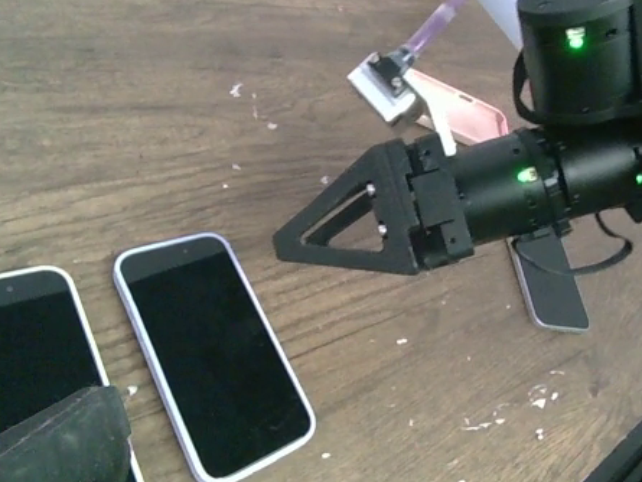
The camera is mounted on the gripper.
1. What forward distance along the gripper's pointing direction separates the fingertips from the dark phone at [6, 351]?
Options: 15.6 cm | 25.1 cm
15.6 cm
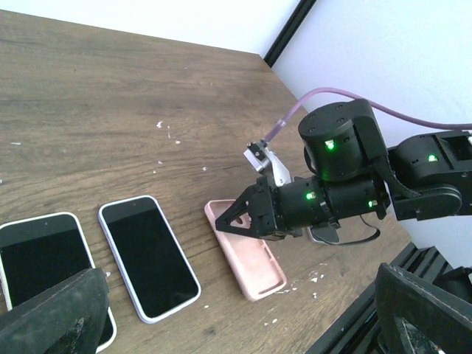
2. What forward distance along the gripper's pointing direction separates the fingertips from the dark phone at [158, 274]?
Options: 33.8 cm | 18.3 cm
18.3 cm
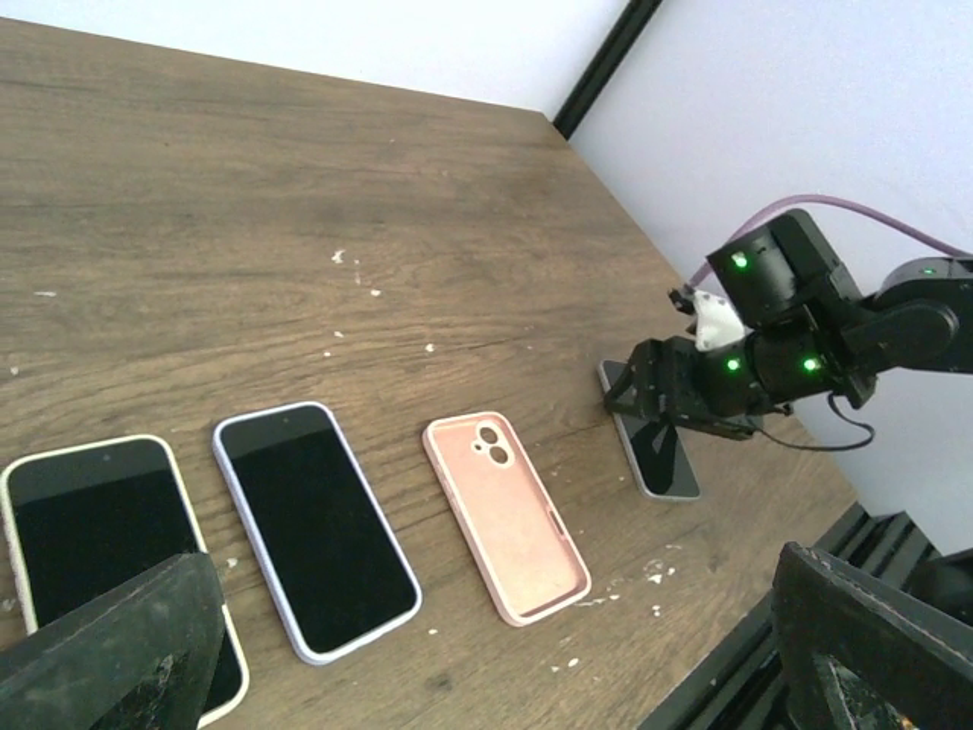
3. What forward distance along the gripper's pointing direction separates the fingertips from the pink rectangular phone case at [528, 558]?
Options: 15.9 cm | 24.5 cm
24.5 cm
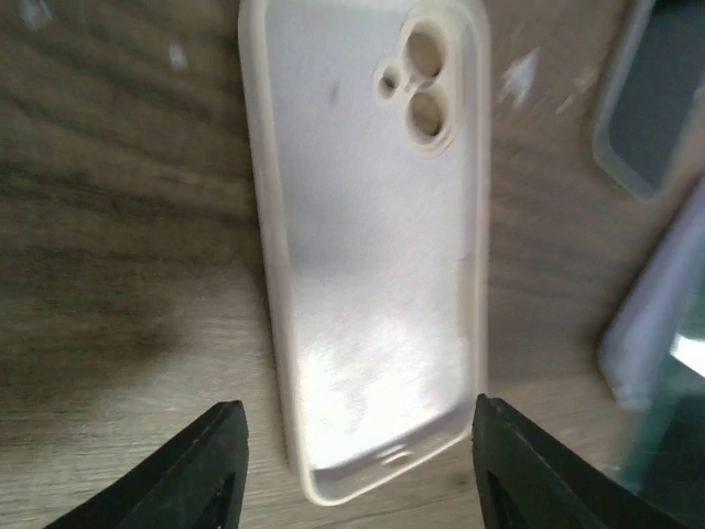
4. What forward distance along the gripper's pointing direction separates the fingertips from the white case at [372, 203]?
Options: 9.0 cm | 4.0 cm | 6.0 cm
6.0 cm
